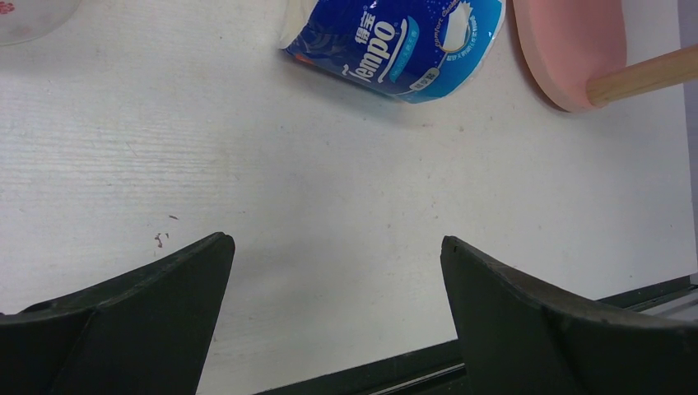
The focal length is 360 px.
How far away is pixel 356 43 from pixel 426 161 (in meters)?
0.140

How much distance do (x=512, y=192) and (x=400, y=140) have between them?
14.5 centimetres

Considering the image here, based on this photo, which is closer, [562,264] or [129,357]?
[129,357]

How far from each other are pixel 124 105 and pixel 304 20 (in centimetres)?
12.0

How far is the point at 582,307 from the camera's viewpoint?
7.5cm

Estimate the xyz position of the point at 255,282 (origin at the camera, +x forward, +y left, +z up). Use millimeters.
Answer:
(243, 63, -55)

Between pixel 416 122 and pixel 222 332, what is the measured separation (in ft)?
0.739

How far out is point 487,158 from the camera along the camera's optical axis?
35.0 centimetres

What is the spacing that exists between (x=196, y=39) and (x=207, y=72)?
0.85 inches

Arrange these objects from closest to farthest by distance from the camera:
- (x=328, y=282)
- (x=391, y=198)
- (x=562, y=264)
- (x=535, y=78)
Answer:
1. (x=328, y=282)
2. (x=391, y=198)
3. (x=535, y=78)
4. (x=562, y=264)

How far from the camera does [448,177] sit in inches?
12.82

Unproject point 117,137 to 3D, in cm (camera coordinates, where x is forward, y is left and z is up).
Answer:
(21.0, 13.7, 3.8)

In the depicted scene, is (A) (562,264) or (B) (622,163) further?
(B) (622,163)

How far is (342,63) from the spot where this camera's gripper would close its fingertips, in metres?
0.127

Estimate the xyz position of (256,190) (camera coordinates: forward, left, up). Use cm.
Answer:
(24.6, 6.3, 0.8)

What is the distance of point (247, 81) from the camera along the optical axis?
24.7 cm

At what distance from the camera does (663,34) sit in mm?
532

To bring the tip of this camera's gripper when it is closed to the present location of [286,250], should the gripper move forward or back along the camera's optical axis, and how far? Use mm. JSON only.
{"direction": "forward", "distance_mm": 105}

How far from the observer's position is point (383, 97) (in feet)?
0.978

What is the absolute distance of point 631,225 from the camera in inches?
18.44

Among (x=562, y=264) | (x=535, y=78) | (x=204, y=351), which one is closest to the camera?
(x=204, y=351)

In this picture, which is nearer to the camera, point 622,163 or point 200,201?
point 200,201

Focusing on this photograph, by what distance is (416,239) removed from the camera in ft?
1.006

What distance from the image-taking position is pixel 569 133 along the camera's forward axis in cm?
41.3

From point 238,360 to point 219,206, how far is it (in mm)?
104

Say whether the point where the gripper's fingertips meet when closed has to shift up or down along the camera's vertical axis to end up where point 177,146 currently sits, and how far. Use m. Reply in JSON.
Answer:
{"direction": "up", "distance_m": 0.052}

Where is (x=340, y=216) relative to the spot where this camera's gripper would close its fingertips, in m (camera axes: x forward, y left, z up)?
(0.125, 0.000, 0.006)
